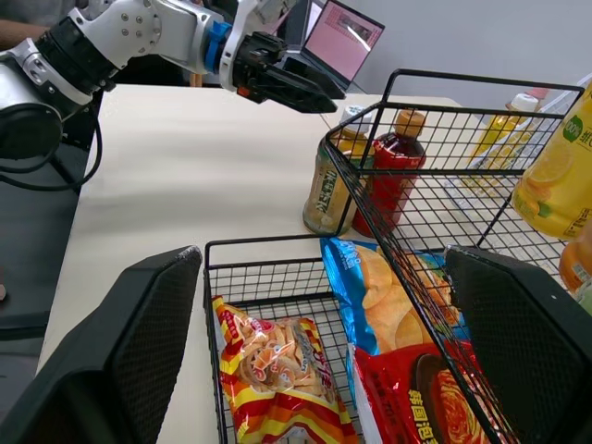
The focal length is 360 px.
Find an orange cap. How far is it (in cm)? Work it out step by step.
Position in the image: (413, 129)
Endpoints: (396, 119), (422, 126)
Apparent size = sqrt((422 - 396)^2 + (126 - 119)^2) = 27 px
True size ≈ 2.7 cm
Depth = focal length * true size / apparent size = 360 * 2.7 / 27 = 36.0 cm
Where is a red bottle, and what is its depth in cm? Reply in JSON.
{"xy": [398, 150], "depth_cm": 37.7}
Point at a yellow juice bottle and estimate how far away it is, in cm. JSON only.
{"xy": [551, 196], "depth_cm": 23.4}
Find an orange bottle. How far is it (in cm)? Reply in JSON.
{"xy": [576, 256], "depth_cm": 21.4}
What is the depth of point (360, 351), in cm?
24.3
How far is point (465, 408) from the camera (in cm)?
21.9
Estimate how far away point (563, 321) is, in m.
0.06
